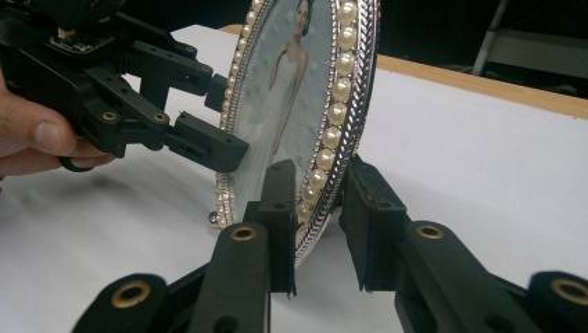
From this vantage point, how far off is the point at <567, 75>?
Roughly 1573 mm.
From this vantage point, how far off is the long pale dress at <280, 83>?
Roughly 167 mm.
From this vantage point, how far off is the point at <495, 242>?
Roughly 199 mm.
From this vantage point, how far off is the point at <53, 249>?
Roughly 198 mm.
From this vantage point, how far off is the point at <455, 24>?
Roughly 1597 mm.
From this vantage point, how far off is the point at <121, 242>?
Roughly 200 mm.
